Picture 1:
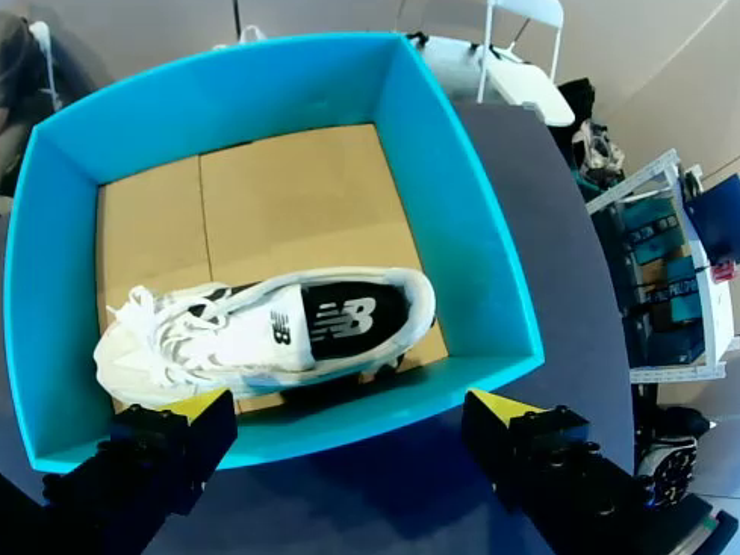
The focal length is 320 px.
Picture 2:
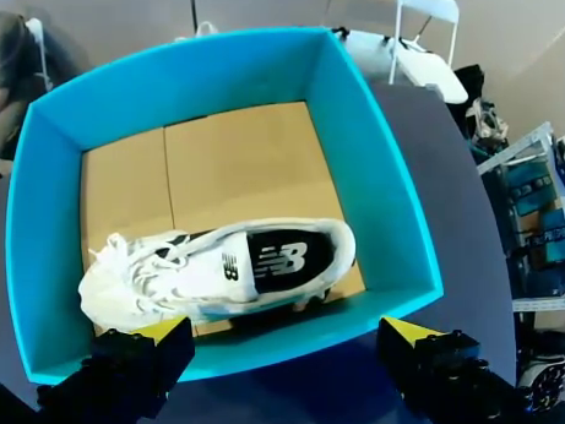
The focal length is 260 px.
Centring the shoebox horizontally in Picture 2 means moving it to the right.
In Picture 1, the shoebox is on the left.
